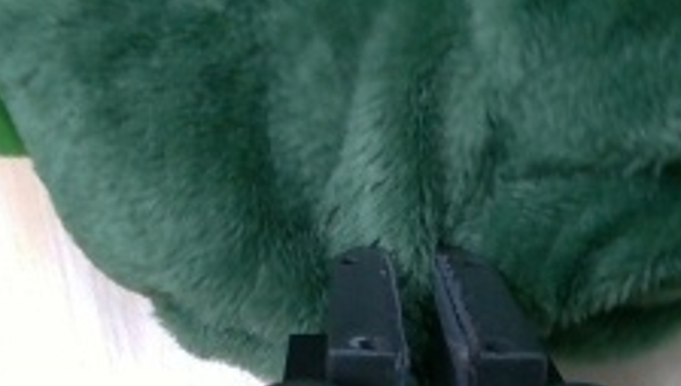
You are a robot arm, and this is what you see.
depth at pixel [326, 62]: 10.8 cm
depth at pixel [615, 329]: 10.5 cm
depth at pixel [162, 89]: 10.1 cm
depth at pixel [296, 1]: 10.7 cm
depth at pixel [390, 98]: 10.2 cm
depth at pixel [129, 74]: 10.0 cm
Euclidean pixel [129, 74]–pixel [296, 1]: 2.8 cm
